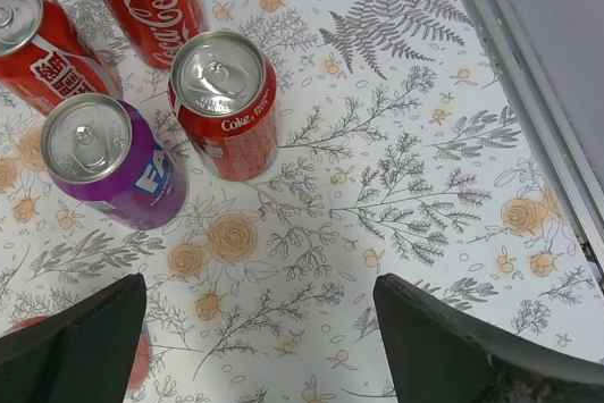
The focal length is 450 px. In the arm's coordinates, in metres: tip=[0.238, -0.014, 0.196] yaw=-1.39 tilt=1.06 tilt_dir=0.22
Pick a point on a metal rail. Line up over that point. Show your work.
Metal rail: at (530, 72)
Spot straight below the gripper: (280, 295)
Gap right in the picture: about 0.207 m
Gap up in the picture: about 0.179 m
Picture right, in the arm's axes = (cos(yaw), sin(yaw)) = (cos(-1.39), sin(-1.39)) = (0.180, -0.984)
Picture up, in the arm's axes = (-sin(yaw), cos(yaw)) = (0.984, 0.180)
Move = gap right * picture right + gap up * picture up = 0.207 * (0.180, -0.984) + 0.179 * (0.984, 0.180) = (0.213, -0.171) m
New position = tip + move = (0.238, -0.014) + (0.213, -0.171) = (0.451, -0.185) m
Length of the move = sqrt(0.213^2 + (-0.171)^2) = 0.273 m
Lined up to begin with (within 0.02 m)? 0.273 >= 0.02, so no
